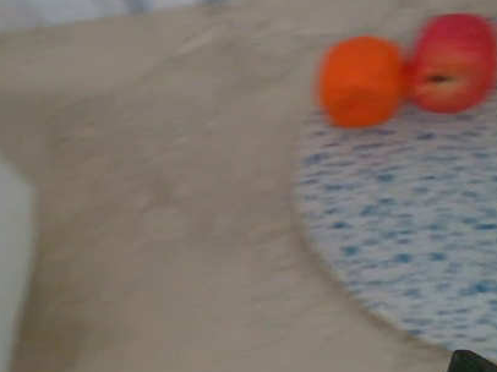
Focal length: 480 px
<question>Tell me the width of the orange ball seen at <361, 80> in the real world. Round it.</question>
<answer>2 inches</answer>
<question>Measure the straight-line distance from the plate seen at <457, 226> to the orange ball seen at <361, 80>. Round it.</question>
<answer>4 inches</answer>
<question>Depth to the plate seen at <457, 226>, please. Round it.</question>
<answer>12 inches</answer>
